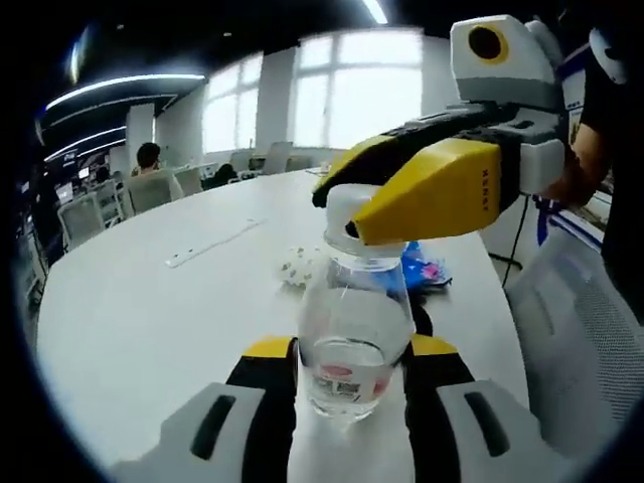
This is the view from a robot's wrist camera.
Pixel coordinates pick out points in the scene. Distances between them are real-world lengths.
[INFO] the spot at <201, 125> → the spot at <256, 284> length: 487 centimetres
[INFO] distance from the spot at <364, 399> to the spot at <233, 107>: 419 centimetres
[INFO] the spot at <233, 107> camera distance: 278 centimetres
[INFO] the spot at <364, 399> camera distance: 9 centimetres
[INFO] range to the spot at <333, 100>: 220 centimetres
[INFO] dist the spot at <190, 142> to the spot at <244, 142>: 199 centimetres
[INFO] far object the spot at <190, 142> vs the spot at <244, 142>: the spot at <190, 142>
